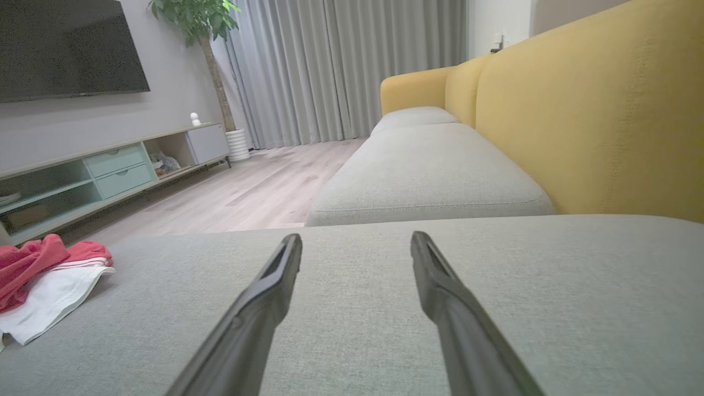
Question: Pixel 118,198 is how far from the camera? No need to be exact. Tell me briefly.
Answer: Maybe 1.9 metres.

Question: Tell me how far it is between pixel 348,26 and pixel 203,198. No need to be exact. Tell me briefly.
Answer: Somewhere around 2.7 metres.

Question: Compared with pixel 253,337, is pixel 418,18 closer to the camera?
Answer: no

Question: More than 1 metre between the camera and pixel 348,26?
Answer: yes

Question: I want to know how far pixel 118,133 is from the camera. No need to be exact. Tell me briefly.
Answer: Depth: 2.2 metres.

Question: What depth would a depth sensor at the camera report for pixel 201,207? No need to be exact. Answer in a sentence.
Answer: That's 1.9 metres.

